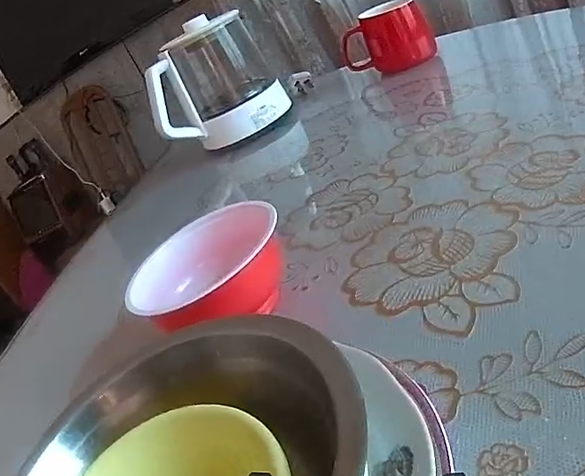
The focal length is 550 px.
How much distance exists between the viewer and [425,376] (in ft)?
0.821

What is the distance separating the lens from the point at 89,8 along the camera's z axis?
6.754 ft

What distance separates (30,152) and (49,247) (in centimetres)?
51.0

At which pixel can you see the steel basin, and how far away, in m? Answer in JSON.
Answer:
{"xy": [209, 362], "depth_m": 0.237}

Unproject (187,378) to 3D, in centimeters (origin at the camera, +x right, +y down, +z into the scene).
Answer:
(-4.8, 6.2, 24.0)

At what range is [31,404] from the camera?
0.427m

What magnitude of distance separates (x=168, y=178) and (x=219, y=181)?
0.154 metres

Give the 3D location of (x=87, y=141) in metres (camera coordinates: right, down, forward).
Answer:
(-0.955, -0.475, 2.411)

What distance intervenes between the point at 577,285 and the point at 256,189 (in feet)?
1.200

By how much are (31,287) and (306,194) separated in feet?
8.683

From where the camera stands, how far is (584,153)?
35.1cm

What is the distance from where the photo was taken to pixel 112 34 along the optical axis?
6.936 feet

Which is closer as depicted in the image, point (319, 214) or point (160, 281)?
point (160, 281)

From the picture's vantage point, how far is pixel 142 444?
0.213 metres

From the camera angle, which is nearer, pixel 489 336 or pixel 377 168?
pixel 489 336

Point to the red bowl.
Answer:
[209,273]

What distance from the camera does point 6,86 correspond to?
2.403 metres

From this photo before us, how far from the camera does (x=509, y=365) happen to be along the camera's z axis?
0.761 ft
